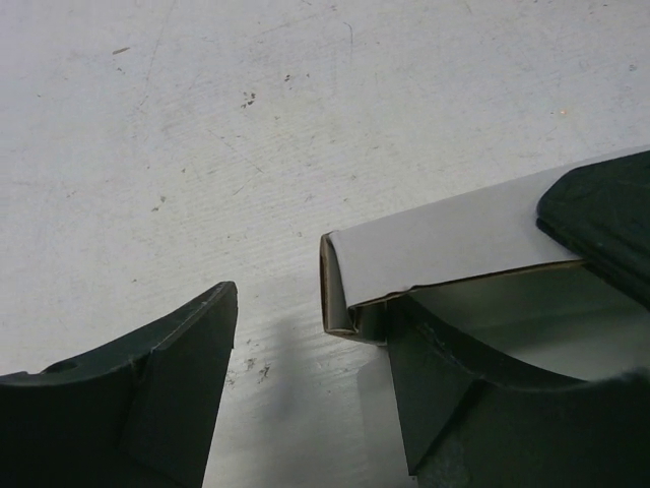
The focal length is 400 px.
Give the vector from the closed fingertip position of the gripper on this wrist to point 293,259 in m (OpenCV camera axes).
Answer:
(-0.009, -0.012, 0.042)

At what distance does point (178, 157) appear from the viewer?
22.6 centimetres

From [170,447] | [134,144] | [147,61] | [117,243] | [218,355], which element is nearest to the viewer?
[170,447]

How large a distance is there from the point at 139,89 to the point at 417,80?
0.17 meters

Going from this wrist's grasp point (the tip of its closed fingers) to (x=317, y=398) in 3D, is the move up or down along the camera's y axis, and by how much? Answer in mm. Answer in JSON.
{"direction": "down", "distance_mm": 45}

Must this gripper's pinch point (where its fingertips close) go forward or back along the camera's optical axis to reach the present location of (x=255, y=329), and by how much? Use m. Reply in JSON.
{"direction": "forward", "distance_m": 0.033}

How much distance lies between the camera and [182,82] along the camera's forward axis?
0.25 m

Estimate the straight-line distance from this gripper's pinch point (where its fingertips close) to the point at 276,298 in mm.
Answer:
40

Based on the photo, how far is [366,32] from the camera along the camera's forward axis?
23.3 cm

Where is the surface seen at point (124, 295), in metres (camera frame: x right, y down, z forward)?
(-0.101, 0.024, 0.201)

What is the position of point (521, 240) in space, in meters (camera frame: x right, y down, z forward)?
(0.044, -0.002, 0.089)

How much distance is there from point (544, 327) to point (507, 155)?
0.08 metres

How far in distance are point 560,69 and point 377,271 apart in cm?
17.9

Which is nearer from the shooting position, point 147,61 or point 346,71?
point 346,71

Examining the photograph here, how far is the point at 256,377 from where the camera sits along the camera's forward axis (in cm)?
17.5

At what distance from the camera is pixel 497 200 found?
94 mm

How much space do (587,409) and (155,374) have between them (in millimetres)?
72

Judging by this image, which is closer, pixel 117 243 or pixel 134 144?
pixel 117 243

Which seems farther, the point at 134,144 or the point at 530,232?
the point at 134,144

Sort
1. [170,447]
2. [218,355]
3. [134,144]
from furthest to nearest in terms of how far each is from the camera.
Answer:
[134,144] > [218,355] > [170,447]

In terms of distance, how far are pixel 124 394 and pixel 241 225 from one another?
0.14 metres

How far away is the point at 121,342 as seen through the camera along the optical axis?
0.09m

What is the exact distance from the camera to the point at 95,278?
0.682ft

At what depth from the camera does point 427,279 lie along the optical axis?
90 millimetres

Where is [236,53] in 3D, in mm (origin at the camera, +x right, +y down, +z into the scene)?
(-54, -121, 247)

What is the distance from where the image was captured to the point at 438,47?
8.65 inches

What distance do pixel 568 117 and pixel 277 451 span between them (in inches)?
7.96
